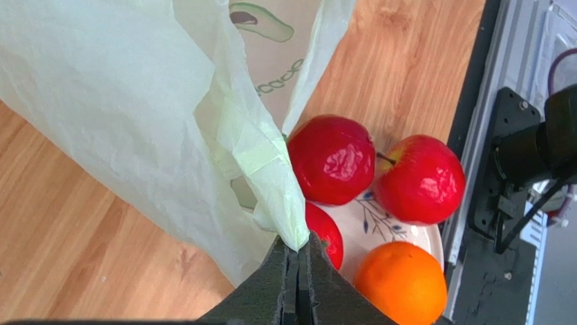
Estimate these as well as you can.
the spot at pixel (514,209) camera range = 49.5 centimeters
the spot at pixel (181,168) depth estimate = 15.1 centimeters
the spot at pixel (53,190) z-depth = 32.7 centimeters
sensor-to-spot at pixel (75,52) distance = 15.5 centimeters
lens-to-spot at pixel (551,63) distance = 62.2 centimeters
